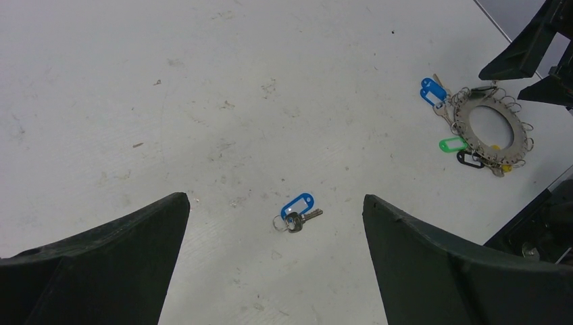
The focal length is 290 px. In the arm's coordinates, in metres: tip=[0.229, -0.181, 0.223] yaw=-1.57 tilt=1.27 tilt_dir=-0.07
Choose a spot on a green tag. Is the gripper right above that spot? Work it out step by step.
Green tag: at (452, 145)
Spot straight below the gripper: (238, 244)
Offset right in the picture ≈ 0.324 m
Offset up in the picture ≈ 0.163 m
Picture right, in the arm's axes = (cos(yaw), sin(yaw)) = (cos(-1.57), sin(-1.57)) = (0.001, -1.000)
Picture up, in the arm's axes = (-sin(yaw), cos(yaw)) = (1.000, 0.001)
Move = offset right × picture right + offset up × picture up = 0.324 × (0.001, -1.000) + 0.163 × (1.000, 0.001) = (0.163, -0.324) m
Target = tip + move = (0.229, -0.181) + (0.163, -0.324) = (0.392, -0.505) m
Length of the move = √(0.163² + (-0.324)²) = 0.363 m
Lined up (within 0.02 m)? 0.363 ≥ 0.02, so no
